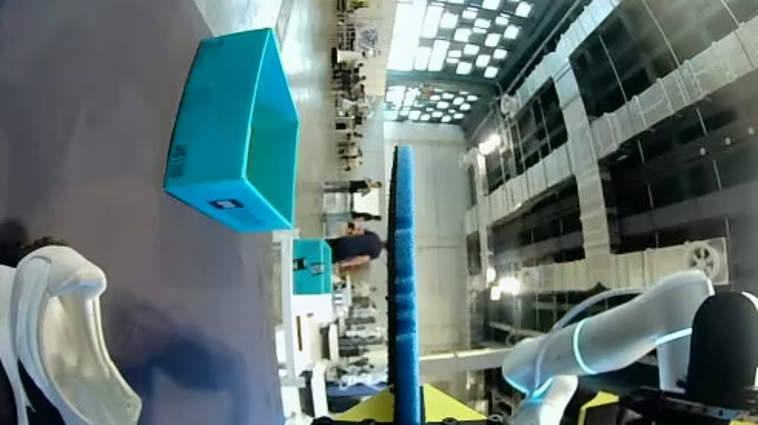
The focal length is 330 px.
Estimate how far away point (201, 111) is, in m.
0.386
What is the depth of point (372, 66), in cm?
673.4
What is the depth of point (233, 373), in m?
0.619
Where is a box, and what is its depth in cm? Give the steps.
Position in the image: (311, 253)
Endpoints: (312, 239), (312, 293)
Apparent size = 293 − 239 = 54 px
Physical size ≈ 27.4 cm
Distance = focal length × physical size / apparent size = 330 × 27.4 / 54 = 167.4 cm
